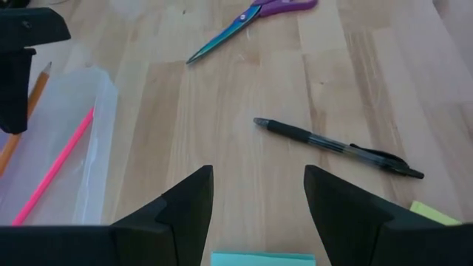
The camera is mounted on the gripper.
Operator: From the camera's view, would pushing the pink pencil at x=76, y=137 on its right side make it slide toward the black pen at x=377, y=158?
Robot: no
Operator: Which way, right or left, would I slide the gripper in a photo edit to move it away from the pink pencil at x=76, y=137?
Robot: right
